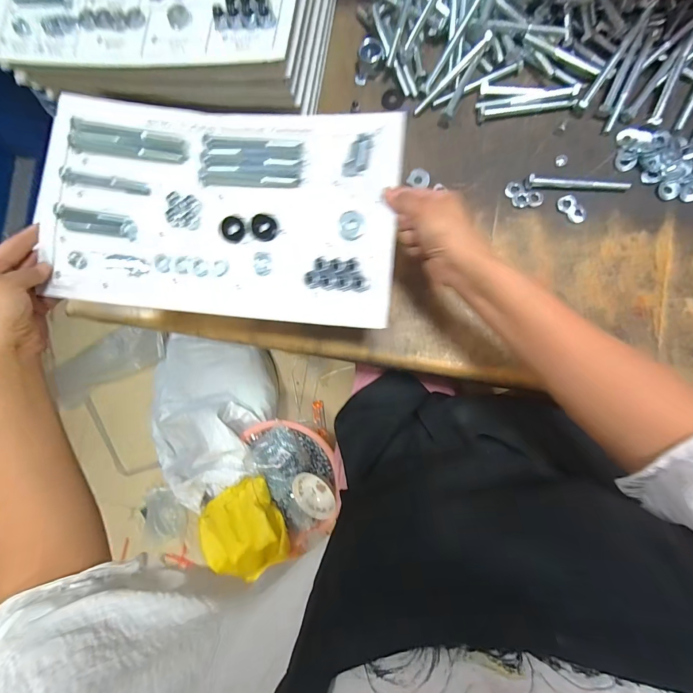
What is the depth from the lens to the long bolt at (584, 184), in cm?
41.2
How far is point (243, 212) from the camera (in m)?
0.34
